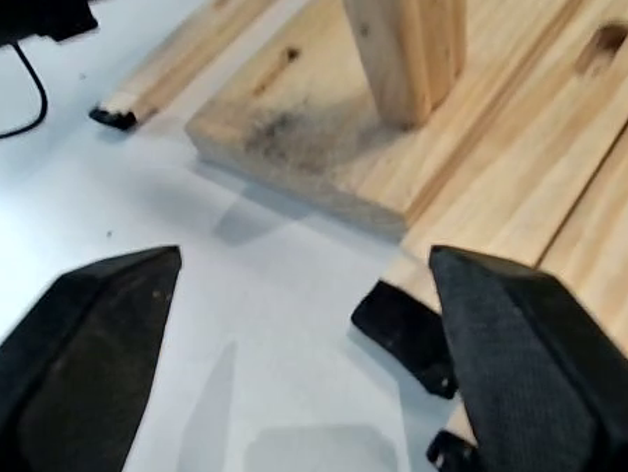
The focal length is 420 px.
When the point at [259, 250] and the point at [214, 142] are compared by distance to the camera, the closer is the point at [259, 250].
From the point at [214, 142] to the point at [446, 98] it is 11.2cm.
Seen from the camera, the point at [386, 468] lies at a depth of 12.2cm.
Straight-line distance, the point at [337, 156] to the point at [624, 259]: 10.1cm.
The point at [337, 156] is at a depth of 17.5cm.
